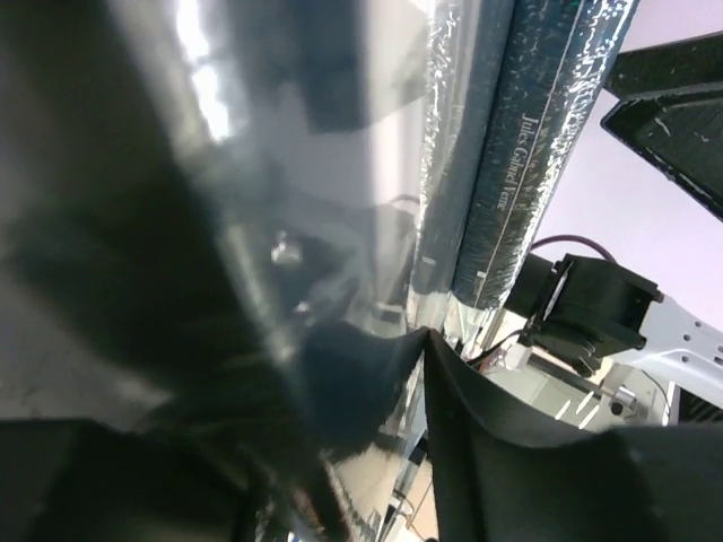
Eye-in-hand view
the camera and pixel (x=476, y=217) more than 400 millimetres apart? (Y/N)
N

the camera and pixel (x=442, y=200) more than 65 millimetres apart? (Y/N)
Y

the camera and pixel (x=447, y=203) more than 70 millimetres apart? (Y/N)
Y

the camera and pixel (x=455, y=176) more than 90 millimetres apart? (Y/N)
Y

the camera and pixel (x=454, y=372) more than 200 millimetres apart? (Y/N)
N

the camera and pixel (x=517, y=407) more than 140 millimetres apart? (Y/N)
N

